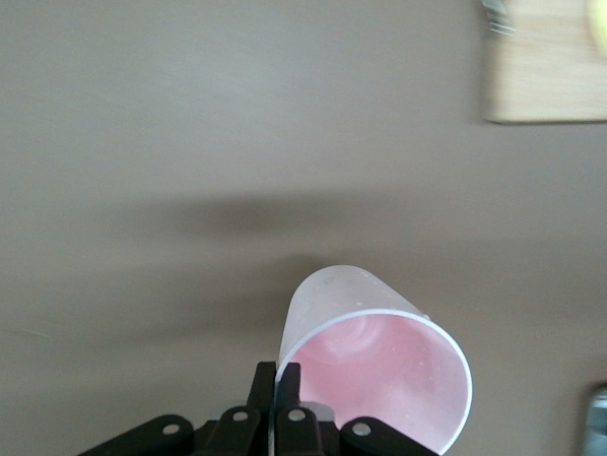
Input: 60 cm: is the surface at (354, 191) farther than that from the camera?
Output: No
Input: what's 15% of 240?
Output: 15% of 240 is 36.
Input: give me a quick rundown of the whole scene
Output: A gripper is at the bottom of the view with a cup between or right by its fingers, over a plain greyish surface. A light wooden board with part of something yellow on it is cut off at the top right. Part of a grey-blue object also shows at the lower right edge.
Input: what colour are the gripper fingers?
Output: The gripper fingers are black.
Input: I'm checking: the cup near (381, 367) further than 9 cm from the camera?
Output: Yes
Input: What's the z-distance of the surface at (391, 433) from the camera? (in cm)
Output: The surface at (391, 433) sits 10.6 cm from the camera.
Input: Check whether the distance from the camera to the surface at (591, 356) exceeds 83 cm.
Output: No
